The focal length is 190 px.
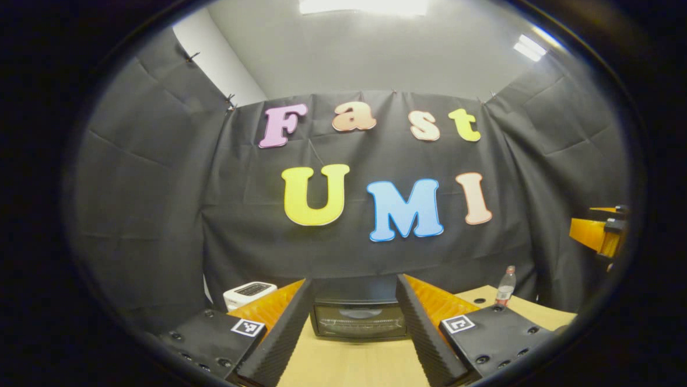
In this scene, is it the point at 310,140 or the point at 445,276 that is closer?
the point at 445,276

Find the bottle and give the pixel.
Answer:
(504, 286)

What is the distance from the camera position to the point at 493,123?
97.2 cm

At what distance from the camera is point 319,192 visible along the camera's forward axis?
93.4 centimetres

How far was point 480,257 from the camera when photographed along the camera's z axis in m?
0.73

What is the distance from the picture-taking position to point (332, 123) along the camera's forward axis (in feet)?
3.43

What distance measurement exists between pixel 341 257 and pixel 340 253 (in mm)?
20

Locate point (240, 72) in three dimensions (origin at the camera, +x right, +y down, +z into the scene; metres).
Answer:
(-1.386, -1.818, 1.673)

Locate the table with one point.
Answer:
(355, 371)

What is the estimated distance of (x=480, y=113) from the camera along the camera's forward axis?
3.424 feet

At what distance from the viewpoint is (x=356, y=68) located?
1916mm

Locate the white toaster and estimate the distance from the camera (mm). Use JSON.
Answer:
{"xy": [249, 292], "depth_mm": 532}

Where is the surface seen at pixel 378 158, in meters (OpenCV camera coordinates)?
(0.189, -0.214, 0.974)

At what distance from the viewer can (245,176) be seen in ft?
3.19

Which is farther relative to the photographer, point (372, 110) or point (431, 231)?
point (372, 110)

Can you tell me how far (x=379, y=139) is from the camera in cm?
100.6

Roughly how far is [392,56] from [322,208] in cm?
225.3

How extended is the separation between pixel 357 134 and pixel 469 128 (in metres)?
0.80

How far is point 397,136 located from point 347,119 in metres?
0.32

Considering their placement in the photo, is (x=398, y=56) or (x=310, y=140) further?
(x=398, y=56)
